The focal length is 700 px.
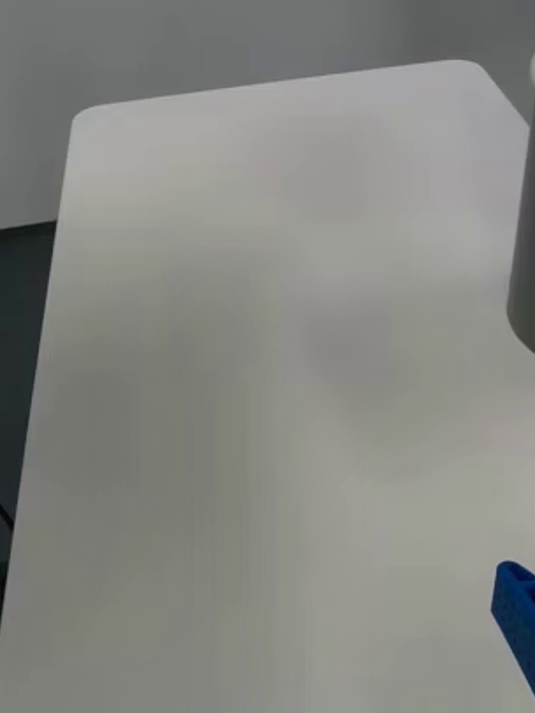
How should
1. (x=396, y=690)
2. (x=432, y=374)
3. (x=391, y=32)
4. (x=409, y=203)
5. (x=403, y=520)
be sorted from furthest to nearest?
1. (x=391, y=32)
2. (x=409, y=203)
3. (x=432, y=374)
4. (x=403, y=520)
5. (x=396, y=690)

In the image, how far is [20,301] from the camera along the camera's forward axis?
181.0 cm

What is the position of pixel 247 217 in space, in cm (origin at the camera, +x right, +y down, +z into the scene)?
(-2.2, -14.7, 74.6)

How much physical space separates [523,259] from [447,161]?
0.291 m

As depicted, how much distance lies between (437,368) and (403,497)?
0.134 m

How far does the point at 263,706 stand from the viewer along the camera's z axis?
1.295 ft

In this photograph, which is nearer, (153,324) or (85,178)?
(153,324)

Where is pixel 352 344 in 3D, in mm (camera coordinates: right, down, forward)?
(74, -10, 609)

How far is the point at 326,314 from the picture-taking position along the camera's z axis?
0.636 meters

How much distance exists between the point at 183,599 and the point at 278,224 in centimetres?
42.3

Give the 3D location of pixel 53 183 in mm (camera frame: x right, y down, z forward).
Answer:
(-595, -479, 1923)

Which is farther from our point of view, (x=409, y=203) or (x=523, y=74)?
(x=523, y=74)

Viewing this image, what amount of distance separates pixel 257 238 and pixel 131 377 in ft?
0.729

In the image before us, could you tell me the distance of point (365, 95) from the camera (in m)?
0.949

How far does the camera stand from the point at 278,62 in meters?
1.857

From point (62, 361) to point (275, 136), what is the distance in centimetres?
44.1

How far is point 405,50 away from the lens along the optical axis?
75.25 inches

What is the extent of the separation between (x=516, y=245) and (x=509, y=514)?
0.240 meters

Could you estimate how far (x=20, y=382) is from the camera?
161.8cm

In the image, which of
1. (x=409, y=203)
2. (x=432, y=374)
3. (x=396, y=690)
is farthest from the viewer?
(x=409, y=203)

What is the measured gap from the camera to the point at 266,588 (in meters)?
0.447

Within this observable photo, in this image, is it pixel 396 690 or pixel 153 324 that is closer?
pixel 396 690

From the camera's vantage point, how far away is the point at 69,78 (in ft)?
5.745
